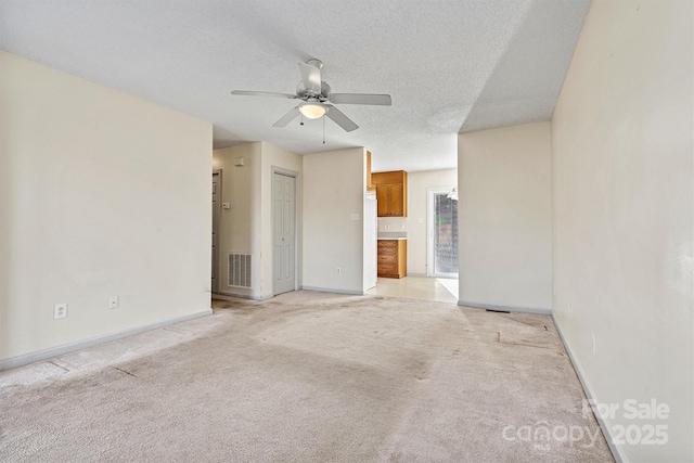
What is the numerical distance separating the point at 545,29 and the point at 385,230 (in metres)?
5.80

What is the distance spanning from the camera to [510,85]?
299 centimetres

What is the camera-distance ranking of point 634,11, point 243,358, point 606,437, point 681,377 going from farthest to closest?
1. point 243,358
2. point 606,437
3. point 634,11
4. point 681,377

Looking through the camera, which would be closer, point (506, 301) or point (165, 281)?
point (165, 281)

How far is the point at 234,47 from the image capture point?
7.79ft

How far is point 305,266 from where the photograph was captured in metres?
5.79

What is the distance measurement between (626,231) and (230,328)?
11.3ft

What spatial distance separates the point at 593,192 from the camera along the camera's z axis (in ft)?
6.18

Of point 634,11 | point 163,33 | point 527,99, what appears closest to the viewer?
point 634,11

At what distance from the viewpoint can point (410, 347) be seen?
2908 mm

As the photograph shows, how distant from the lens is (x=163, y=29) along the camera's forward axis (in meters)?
2.17

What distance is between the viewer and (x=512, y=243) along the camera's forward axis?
420cm

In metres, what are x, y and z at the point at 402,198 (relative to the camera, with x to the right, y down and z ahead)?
(1.27, -0.74, 7.17)

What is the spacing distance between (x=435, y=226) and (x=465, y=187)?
2935 mm

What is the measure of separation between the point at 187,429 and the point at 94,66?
2.94 m

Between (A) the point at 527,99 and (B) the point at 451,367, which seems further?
(A) the point at 527,99

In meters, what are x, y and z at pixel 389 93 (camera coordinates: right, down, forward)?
(0.43, -1.37, 3.13)

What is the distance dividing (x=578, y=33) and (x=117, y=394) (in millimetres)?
3953

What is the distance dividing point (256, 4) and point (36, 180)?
2320mm

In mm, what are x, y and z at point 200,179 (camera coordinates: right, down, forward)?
(-1847, -654, 3961)

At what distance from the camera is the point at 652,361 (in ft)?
3.76

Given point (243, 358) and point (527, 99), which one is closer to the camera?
point (243, 358)

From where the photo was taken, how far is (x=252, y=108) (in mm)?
3574
